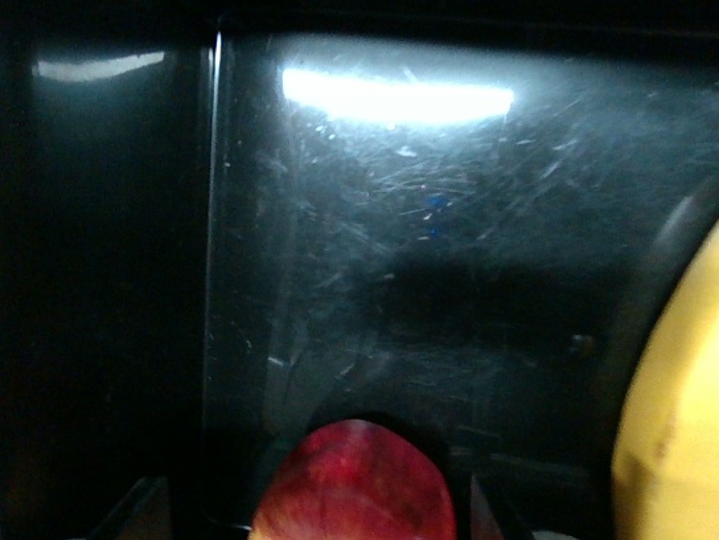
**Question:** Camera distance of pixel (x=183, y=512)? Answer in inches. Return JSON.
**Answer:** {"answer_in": 8.6}

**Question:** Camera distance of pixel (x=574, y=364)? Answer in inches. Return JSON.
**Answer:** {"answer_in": 7.6}

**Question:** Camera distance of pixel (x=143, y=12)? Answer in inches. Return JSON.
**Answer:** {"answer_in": 6.2}

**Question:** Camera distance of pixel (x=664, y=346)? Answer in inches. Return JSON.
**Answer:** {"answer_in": 6.8}

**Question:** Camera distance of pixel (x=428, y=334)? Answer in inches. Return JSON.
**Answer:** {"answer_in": 7.9}

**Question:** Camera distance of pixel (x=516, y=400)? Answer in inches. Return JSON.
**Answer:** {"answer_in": 7.9}

